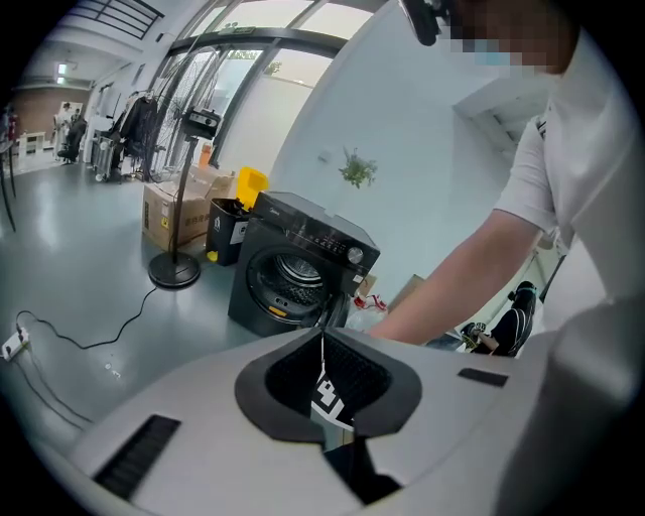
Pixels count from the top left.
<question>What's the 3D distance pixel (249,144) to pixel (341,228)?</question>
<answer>1.62 meters</answer>
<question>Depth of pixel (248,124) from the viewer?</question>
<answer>1.30 meters</answer>
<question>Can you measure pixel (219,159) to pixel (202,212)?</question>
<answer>0.84 meters</answer>
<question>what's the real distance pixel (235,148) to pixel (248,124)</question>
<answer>0.32 meters</answer>
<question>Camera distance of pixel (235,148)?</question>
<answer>1.41 meters</answer>
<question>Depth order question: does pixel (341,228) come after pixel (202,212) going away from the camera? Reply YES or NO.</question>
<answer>NO</answer>
